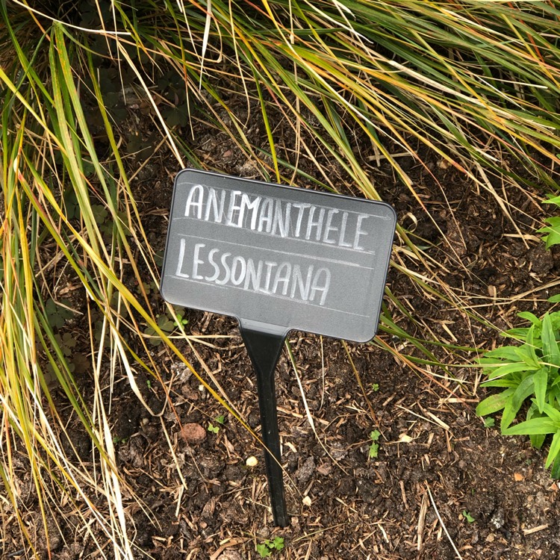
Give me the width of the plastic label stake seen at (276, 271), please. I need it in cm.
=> roughly 10.1 centimeters
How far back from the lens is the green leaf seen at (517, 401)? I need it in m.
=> About 0.409 meters.
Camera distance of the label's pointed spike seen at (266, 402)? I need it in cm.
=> About 37.4 centimeters from the camera.
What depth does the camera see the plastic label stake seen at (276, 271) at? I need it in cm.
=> About 35.5 centimeters.
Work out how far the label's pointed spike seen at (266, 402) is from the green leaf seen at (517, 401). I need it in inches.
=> My estimate is 5.0 inches.
